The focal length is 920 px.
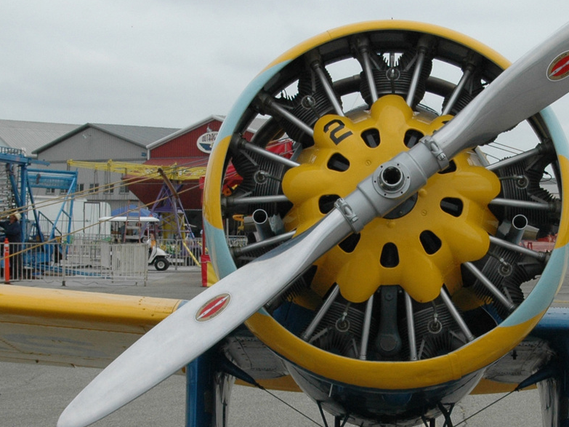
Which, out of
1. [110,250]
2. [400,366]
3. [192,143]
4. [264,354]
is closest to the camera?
[400,366]

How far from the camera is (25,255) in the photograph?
2477 centimetres

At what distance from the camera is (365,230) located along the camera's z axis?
10.2 feet

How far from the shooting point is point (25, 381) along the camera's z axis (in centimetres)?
1092

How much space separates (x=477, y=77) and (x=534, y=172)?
1.32 feet

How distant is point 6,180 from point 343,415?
910 inches

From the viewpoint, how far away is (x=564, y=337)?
13.1 ft

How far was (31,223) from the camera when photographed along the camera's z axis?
26.5 m

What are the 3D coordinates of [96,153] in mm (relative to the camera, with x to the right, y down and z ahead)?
(-14063, -4400, 71369)

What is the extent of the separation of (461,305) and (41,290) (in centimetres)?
199

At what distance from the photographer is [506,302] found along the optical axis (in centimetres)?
312

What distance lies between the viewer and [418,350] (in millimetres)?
3125

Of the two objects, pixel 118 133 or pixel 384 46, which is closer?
pixel 384 46

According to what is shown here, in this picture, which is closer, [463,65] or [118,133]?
[463,65]

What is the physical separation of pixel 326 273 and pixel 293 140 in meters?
0.56

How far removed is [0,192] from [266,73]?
76.2ft

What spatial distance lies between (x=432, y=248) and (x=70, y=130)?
81.8 metres

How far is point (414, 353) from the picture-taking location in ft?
10.1

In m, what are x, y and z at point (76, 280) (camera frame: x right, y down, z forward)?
(-5.49, 1.81, 24.98)

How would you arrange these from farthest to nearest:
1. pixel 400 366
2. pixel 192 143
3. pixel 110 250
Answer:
pixel 192 143 > pixel 110 250 > pixel 400 366

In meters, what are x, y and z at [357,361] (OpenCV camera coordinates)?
(0.25, 0.50, 3.08)

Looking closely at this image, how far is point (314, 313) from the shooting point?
134 inches

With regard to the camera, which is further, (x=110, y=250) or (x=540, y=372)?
(x=110, y=250)
